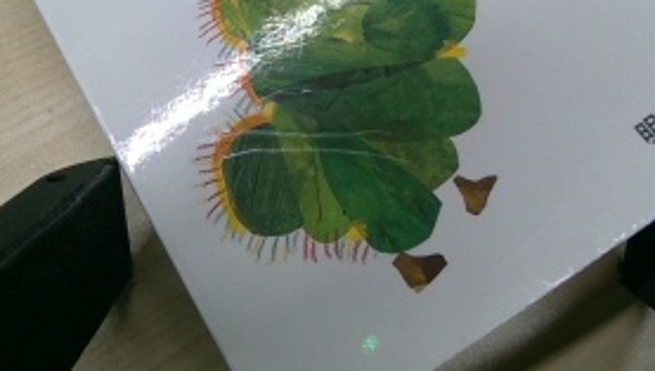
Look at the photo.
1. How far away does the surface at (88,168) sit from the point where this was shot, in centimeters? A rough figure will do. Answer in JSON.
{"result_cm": 8}
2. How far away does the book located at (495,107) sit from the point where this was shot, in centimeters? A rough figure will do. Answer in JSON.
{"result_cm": 7}
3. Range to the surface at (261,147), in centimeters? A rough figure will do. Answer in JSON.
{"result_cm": 8}
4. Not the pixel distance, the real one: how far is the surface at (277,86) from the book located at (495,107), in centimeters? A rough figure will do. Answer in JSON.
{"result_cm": 3}
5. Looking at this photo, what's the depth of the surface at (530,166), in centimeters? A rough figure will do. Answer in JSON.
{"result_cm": 7}
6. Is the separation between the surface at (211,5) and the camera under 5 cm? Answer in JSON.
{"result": false}
